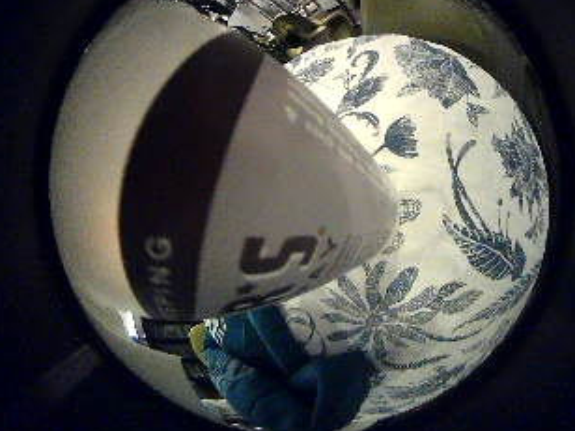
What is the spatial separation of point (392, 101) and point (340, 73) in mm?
99

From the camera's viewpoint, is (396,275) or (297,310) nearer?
(396,275)

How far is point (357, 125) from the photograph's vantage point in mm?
107

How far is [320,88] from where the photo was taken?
0.141 meters

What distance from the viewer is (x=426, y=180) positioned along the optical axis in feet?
0.223

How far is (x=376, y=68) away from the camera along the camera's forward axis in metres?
0.081

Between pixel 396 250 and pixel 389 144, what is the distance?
3.37 inches

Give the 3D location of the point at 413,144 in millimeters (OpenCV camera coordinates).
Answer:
(98, -50, 72)

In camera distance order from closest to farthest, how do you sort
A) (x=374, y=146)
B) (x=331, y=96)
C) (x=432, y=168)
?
(x=432, y=168) < (x=374, y=146) < (x=331, y=96)

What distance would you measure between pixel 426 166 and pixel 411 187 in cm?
2.0

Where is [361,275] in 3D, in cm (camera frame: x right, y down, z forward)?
(5.7, 5.1, 10.3)

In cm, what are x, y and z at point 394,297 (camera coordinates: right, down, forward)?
(7.6, 6.7, 8.2)

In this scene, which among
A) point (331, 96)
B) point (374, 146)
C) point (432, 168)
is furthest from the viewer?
point (331, 96)

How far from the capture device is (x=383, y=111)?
86mm

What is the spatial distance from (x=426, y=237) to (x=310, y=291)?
114mm

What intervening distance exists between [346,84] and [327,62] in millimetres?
89

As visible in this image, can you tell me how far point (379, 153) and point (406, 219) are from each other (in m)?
0.057

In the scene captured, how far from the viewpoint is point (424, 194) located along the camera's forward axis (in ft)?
0.230

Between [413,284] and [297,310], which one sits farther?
[297,310]

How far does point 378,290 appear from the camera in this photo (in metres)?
0.092

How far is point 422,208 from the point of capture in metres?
0.071

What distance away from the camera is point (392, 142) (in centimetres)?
8.4

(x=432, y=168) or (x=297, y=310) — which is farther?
(x=297, y=310)
